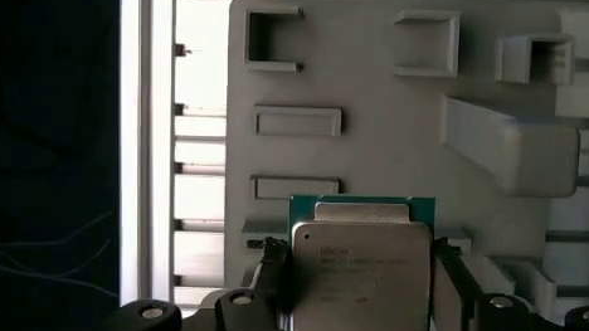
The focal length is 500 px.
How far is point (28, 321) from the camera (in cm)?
121.2
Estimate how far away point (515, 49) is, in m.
0.303
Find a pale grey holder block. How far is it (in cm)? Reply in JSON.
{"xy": [530, 154], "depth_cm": 19.1}
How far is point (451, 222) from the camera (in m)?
0.338
